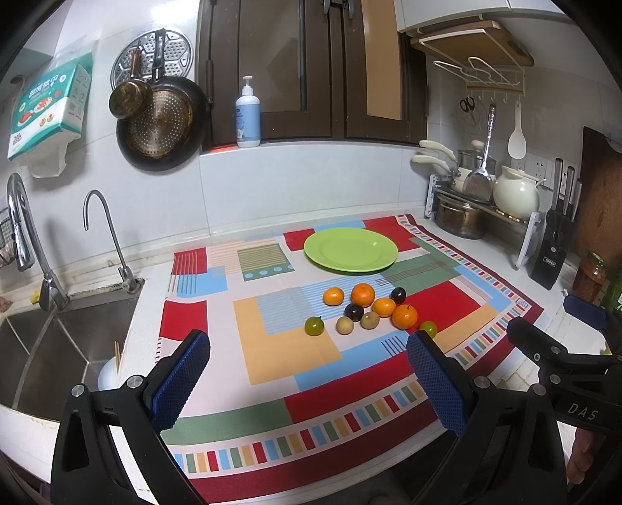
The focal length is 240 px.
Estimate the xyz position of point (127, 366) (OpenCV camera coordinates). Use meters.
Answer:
(-0.282, 0.161, 0.268)

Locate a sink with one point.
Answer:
(43, 350)

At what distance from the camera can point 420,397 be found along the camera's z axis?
23.9 centimetres

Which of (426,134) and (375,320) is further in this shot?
(426,134)

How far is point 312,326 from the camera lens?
33.8 cm

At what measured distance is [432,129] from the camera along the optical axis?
69.6 cm

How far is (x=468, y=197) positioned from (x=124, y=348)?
3.029 ft

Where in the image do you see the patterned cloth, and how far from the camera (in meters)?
(288, 350), 0.321 meters

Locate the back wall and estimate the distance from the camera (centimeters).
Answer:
(144, 201), 47.2 centimeters

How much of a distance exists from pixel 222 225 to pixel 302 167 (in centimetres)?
25.6

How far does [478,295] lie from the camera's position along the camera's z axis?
0.405m

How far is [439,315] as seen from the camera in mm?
368

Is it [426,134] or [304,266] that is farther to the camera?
[426,134]

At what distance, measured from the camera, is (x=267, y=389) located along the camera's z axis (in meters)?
0.265

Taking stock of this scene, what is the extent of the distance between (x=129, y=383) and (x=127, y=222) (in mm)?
596

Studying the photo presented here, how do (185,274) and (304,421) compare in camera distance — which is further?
(185,274)

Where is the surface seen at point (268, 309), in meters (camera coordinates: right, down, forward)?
(-0.069, 0.078, 0.400)

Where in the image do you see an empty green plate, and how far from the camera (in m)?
(351, 255), 0.550 m

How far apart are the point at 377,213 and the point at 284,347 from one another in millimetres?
541

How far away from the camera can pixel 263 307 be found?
1.319ft

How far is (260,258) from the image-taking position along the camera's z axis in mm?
549
